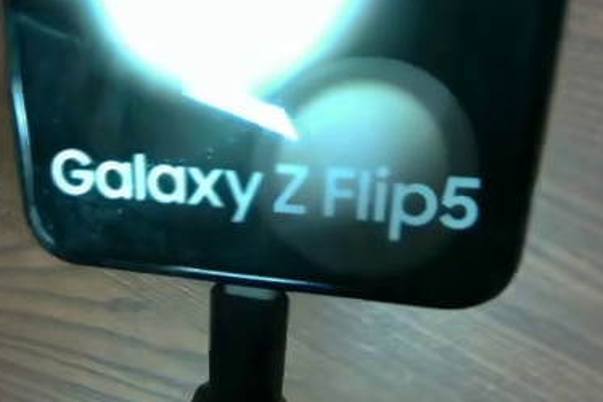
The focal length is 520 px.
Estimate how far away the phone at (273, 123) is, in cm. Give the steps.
Actual span: about 6.8 cm
Opposite edges: (15, 123), (544, 123)
Span in the image = 544 - 15 = 529 px
Distance = focal length * actual span / span in the image = 520 * 6.8 / 529 = 6.7 cm
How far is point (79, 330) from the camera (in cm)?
29.7
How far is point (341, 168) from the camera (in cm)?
6.6
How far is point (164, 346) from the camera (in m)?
0.291
